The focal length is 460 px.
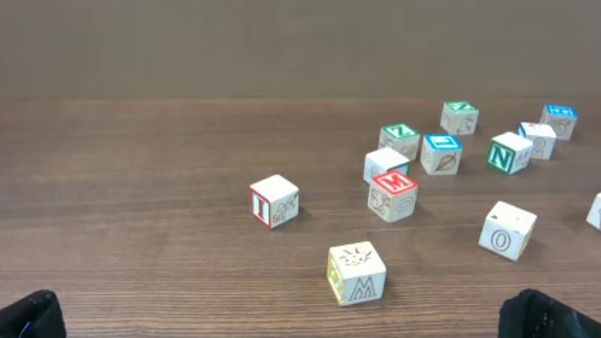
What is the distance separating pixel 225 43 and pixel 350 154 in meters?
0.223

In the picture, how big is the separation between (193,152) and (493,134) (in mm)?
345

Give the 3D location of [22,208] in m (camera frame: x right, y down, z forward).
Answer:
(-0.250, 0.035, 0.407)

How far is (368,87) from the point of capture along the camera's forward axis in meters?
0.624

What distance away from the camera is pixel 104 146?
50.3cm

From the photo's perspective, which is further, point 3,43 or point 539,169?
point 3,43

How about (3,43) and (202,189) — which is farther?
(3,43)

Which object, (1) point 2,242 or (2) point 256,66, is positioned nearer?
(1) point 2,242

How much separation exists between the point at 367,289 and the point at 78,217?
25.3 centimetres

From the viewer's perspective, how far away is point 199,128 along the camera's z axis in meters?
0.543

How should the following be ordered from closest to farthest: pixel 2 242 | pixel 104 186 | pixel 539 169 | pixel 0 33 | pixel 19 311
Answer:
1. pixel 19 311
2. pixel 2 242
3. pixel 104 186
4. pixel 539 169
5. pixel 0 33

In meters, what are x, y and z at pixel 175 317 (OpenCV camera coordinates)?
(-0.083, 0.099, 0.308)

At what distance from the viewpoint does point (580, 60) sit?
621 mm

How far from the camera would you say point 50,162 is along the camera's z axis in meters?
0.473

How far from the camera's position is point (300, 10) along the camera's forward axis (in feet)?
1.850

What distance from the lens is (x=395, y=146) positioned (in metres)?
0.472

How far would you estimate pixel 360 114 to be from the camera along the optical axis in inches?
22.90

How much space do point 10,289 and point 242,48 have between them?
1.237 feet

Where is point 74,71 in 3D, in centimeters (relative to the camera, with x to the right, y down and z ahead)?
(-29.5, -12.7, 58.9)

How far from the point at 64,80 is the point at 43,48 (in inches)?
1.81

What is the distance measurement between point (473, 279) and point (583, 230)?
0.411ft

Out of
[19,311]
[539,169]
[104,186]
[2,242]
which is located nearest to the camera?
[19,311]

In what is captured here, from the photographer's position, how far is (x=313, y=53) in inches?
23.40
